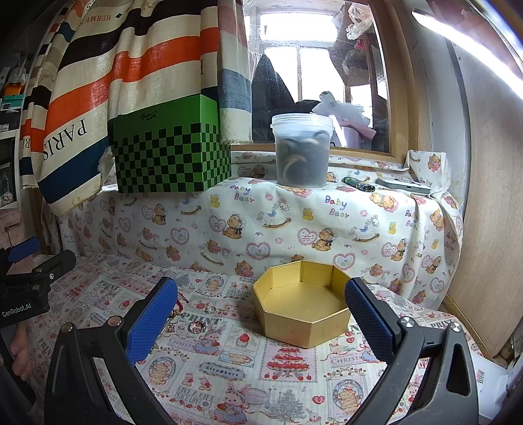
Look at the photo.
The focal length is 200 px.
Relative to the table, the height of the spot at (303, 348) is 0.0 centimeters.
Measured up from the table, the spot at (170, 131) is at 22.3 centimeters.
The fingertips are 10.6 centimeters off the table.
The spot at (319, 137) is 21.2 centimeters above the table.
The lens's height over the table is 18.0 centimeters.
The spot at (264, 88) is 40.6 centimeters above the table.
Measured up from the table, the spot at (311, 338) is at 1.9 centimeters.
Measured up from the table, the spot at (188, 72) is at 36.6 centimeters.
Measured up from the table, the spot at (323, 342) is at 0.0 centimeters.
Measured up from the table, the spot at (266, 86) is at 41.4 centimeters.
